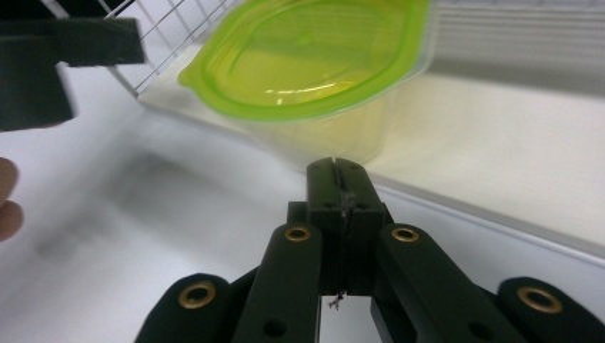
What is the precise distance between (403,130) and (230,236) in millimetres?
114

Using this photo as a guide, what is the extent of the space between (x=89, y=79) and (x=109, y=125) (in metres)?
0.107

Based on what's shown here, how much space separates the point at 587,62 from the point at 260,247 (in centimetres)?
20.1

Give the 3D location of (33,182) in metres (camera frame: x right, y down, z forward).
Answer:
(-0.225, 0.009, 0.258)

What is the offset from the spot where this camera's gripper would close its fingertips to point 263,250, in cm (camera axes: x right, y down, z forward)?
(-3.0, 3.7, 5.6)

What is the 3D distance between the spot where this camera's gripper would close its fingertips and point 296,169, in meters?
0.082

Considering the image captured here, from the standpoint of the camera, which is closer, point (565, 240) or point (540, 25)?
point (565, 240)

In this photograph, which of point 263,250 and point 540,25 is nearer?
point 263,250

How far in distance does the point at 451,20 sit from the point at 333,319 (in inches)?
8.09

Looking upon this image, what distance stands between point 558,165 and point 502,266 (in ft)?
0.171

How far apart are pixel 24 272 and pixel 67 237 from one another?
0.103ft

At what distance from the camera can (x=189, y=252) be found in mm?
180

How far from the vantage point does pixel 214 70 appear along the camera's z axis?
13.4 cm

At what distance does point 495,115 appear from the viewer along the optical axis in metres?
0.161

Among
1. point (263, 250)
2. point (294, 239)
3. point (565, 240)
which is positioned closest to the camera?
point (294, 239)

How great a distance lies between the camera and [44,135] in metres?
0.297

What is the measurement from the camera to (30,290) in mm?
194

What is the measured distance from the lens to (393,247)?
0.066 metres

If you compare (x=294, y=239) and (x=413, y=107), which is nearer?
(x=294, y=239)

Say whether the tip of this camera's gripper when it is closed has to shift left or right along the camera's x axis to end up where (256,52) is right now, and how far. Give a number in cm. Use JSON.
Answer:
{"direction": "left", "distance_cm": 3.0}

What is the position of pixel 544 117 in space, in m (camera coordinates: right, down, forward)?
(0.120, -0.026, 0.152)

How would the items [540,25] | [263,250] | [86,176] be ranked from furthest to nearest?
1. [86,176]
2. [540,25]
3. [263,250]

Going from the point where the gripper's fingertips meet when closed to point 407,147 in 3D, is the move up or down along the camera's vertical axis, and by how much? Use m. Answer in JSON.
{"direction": "up", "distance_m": 0.019}

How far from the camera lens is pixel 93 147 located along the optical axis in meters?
0.264

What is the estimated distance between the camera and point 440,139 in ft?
0.531

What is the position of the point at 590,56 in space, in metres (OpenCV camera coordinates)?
(0.154, -0.061, 0.165)

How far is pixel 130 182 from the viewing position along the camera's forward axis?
0.745 feet
